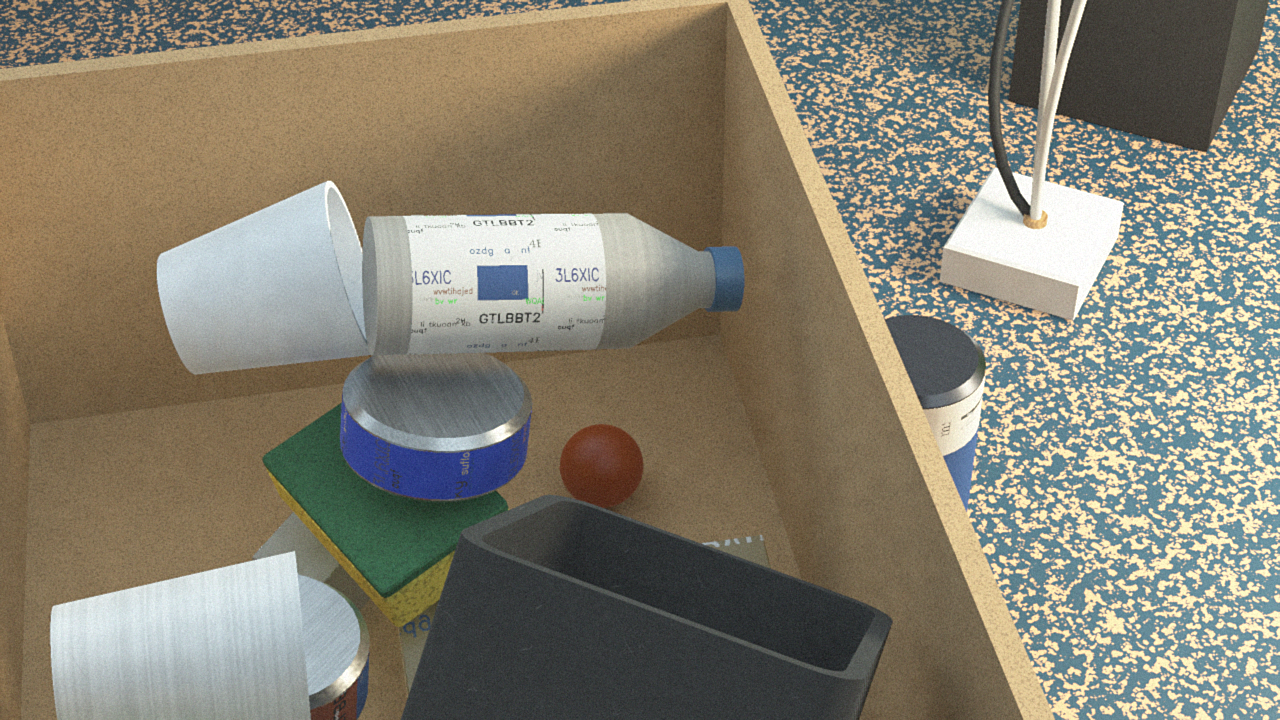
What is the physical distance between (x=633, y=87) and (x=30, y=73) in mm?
294

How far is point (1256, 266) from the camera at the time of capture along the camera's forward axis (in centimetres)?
125.9

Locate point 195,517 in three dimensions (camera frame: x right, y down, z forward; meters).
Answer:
(-0.228, 0.081, 1.107)

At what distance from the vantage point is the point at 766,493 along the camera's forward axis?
1.117 meters

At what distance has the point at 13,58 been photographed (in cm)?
143.3

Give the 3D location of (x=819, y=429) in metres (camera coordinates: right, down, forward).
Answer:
(0.082, 0.032, 0.986)

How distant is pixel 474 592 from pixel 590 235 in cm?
28.0

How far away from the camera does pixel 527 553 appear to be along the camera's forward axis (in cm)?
81.4

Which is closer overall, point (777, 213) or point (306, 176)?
point (777, 213)

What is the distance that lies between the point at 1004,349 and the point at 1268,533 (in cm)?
18.4

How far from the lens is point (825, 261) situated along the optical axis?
93.0cm

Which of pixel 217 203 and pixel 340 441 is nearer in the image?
pixel 340 441

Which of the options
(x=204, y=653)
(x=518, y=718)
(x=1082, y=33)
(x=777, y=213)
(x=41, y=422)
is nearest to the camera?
(x=518, y=718)

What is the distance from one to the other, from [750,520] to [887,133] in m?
0.358

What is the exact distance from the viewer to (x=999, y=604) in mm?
767

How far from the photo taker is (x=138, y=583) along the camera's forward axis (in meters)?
1.072

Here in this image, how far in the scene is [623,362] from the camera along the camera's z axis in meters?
1.195
